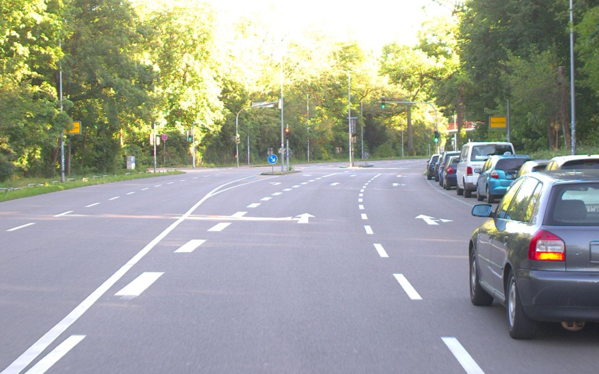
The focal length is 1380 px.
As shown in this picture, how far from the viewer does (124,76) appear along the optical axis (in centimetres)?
7895

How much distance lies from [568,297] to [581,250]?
0.39 m

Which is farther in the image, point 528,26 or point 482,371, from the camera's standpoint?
point 528,26

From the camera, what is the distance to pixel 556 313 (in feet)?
33.7

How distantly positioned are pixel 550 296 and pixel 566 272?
9.9 inches

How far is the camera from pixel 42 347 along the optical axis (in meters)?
10.6

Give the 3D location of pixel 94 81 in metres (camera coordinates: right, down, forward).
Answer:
(-11.58, -5.93, 78.03)

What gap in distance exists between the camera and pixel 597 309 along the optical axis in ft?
33.1

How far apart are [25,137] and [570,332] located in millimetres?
59890

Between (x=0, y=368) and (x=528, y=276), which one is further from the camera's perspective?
(x=528, y=276)

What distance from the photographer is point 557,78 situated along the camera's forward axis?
59.4 m

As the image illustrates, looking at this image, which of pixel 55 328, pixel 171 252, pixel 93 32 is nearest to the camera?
pixel 55 328

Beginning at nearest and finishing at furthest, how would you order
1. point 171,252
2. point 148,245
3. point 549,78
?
point 171,252, point 148,245, point 549,78

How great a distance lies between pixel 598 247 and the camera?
10191 millimetres

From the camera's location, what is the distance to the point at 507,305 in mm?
12990

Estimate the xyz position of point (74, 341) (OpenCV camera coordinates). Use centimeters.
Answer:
(-177, 122, 1094)

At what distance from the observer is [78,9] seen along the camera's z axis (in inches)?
2867

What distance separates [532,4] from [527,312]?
61.9 m

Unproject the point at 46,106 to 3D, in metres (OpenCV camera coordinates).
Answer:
(-12.39, -3.93, 67.68)

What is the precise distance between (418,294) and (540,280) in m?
4.63

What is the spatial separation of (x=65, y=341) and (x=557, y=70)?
192ft

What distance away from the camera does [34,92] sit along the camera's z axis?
227ft

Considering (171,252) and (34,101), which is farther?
(34,101)
